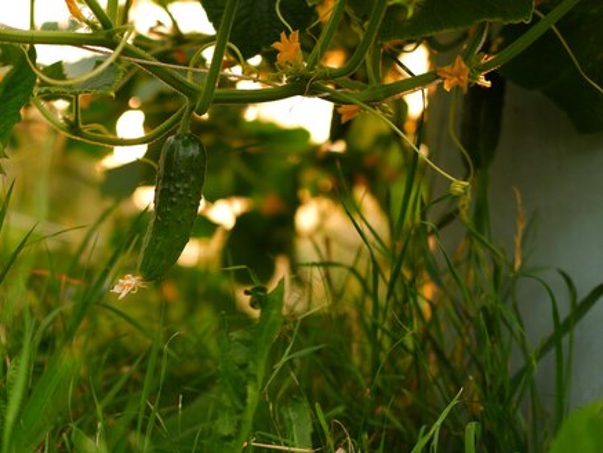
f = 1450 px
Q1. Measure the width of the cucumber located at (173,203) from the image. Roughly is fine.
A1. About 3 cm across.

Q2. how big is the cucumber located at (173,203) lengthwise
Roughly is fine.
A2. Around 9 cm long.

Q3. What's the z-distance of the yellow flower located at (460,76) from the camera? Roughly is fine.
A3. 90 cm from the camera.

